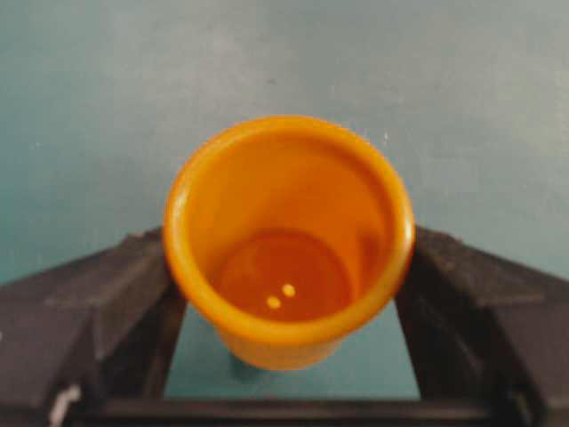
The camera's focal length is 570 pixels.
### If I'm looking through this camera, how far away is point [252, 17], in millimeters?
Estimated at 306 millimeters.

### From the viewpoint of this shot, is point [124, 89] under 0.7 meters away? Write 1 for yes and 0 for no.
1

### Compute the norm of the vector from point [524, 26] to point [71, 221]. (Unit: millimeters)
265 millimeters or so.

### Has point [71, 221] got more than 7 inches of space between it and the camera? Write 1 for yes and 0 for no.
1

